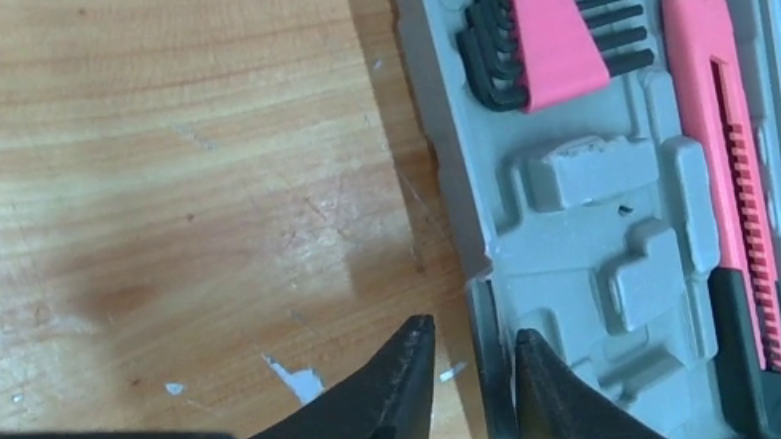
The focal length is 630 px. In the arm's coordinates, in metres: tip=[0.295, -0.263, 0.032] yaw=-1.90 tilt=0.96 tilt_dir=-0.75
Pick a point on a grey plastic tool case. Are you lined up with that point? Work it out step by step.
Grey plastic tool case: pixel (578, 201)
Spot straight below the gripper: (460, 333)
Gap right in the image ≈ 0.031 m
Gap up in the image ≈ 0.034 m
Image right, in the arm's axes = (cos(yaw), sin(yaw)) = (cos(-1.90), sin(-1.90)) = (-0.323, -0.946)
Image up, in the arm's axes = (-sin(yaw), cos(yaw)) = (0.946, -0.323)
Move = gap right · image right + gap up · image up = 0.031 · (-0.323, -0.946) + 0.034 · (0.946, -0.323) = (0.022, -0.040) m
Target = tip + move = (0.295, -0.263) + (0.022, -0.040) = (0.317, -0.303) m
Distance to move = √(0.022² + (-0.040)²) = 0.046 m
Lined up (within 0.02 m)? 0.046 ≥ 0.02, so no
